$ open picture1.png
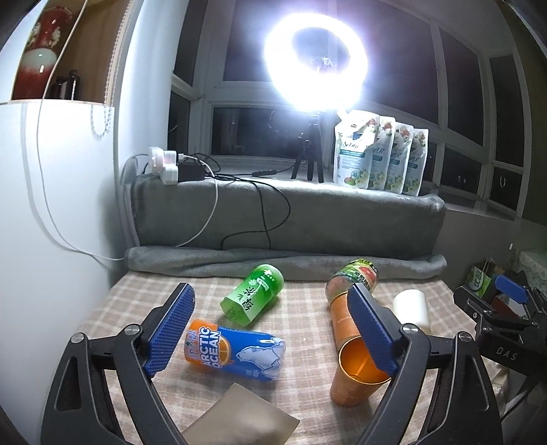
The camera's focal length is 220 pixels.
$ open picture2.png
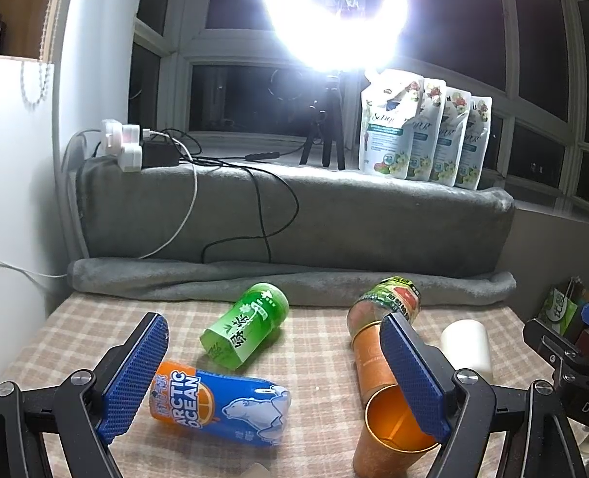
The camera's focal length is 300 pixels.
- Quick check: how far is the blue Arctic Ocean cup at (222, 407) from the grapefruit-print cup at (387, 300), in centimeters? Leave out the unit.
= 23.2
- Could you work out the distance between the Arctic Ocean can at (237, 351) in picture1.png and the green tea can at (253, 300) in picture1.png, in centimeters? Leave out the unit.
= 11.0
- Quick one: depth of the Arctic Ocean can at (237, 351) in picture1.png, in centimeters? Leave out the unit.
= 22.1
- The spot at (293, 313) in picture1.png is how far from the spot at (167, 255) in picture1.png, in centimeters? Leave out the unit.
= 29.6
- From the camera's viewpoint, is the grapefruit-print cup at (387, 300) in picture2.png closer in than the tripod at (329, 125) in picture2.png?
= Yep.
